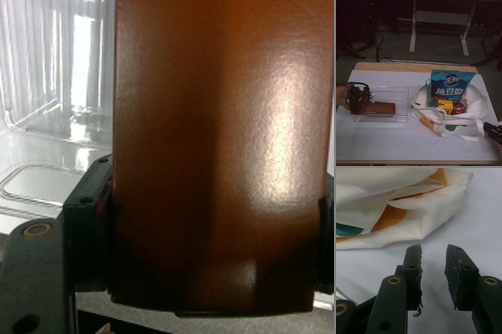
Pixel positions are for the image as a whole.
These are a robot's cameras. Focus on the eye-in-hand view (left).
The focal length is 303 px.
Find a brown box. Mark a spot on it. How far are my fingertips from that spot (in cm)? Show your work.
Where the fingertips would meet: at (201, 184), depth ≈ 11.2 cm
Brown box: at (223, 146), depth ≈ 7.5 cm
Ahead = object depth − fingertip depth = 7.5 − 11.2 = -3.7 cm
Right of the fingertips ≈ 0.2 cm
Down from the fingertips ≈ -1.2 cm
Distance = √(ahead² + right² + down²) = √((-3.7)² + 0.2² + (-1.2)²) = 3.9 cm
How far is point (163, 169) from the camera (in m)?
0.077
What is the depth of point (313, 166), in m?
0.075
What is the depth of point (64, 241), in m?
0.068
